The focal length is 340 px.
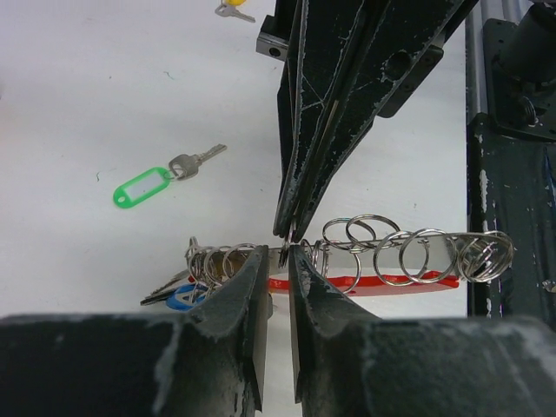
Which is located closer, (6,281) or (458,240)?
(458,240)

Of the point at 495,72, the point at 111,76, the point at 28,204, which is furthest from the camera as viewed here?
the point at 495,72

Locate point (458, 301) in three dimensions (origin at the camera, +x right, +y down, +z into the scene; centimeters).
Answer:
(12.7, 6.8, 24.5)

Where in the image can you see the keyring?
[408, 255]

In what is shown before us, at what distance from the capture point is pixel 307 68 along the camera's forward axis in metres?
0.114

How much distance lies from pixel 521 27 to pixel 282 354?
38.4 centimetres

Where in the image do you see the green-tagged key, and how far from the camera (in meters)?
(143, 187), 0.277 meters

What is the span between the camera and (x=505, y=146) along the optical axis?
32.4 cm

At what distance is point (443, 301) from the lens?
24.4 centimetres

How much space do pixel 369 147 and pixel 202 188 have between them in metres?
0.156

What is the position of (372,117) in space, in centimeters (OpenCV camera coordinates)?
(3.1, -3.2, 11.9)

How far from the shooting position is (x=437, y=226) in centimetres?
27.6

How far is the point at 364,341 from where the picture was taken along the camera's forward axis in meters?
0.032

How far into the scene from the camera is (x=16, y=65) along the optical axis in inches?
13.45

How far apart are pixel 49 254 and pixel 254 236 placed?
0.148 meters

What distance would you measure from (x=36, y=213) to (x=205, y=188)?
13.0 centimetres

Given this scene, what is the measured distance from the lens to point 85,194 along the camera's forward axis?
27.0cm

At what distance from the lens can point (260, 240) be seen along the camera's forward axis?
0.851 feet

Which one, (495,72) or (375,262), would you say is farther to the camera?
(495,72)
